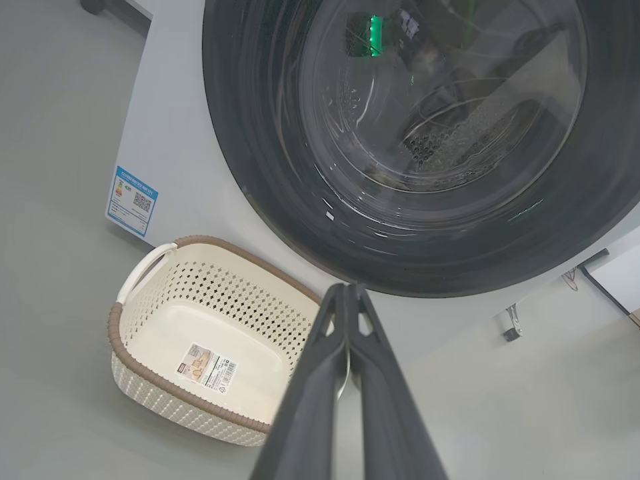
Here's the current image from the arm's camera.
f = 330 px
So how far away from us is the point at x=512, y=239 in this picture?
384 millimetres
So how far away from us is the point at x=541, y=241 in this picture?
365 millimetres
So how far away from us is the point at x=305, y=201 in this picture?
427 millimetres
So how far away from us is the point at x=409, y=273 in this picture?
436 millimetres
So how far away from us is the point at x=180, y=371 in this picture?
469 millimetres
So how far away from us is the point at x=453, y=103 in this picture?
368 millimetres
